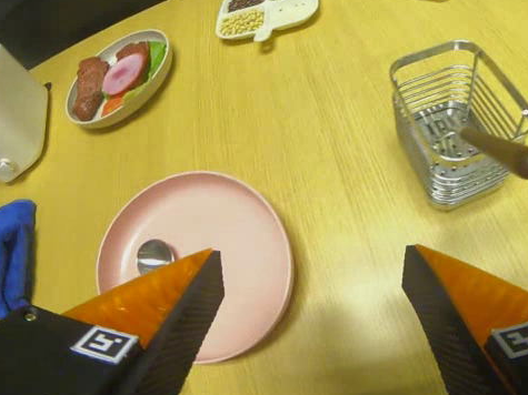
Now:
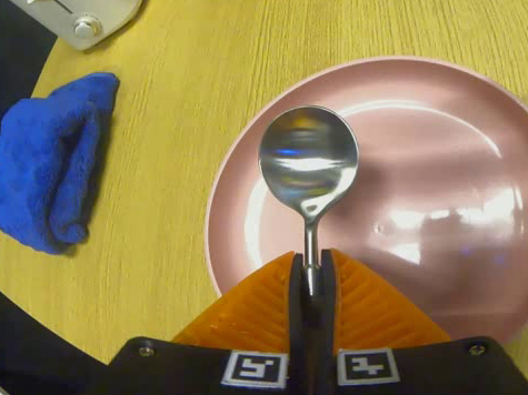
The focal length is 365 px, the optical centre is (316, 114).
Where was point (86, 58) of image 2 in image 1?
[9, 188]
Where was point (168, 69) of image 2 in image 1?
[66, 195]
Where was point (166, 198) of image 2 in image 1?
[76, 281]
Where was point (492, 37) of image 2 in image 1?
[254, 149]
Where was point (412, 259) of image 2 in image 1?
hidden
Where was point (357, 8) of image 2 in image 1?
[174, 142]
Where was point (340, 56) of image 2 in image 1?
[164, 177]
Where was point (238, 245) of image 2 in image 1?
hidden
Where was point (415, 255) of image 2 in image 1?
hidden
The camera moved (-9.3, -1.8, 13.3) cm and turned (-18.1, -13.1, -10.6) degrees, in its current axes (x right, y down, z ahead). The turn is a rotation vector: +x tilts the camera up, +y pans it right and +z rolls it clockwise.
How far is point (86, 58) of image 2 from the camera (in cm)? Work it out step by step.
Same point in image 1: (9, 188)
Lens distortion: too large to triangulate
Estimated depth ≈ 39.7 cm
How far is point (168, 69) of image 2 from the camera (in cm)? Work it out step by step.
Same point in image 1: (66, 195)
Lens distortion: too large to triangulate
Estimated depth ≈ 31.5 cm
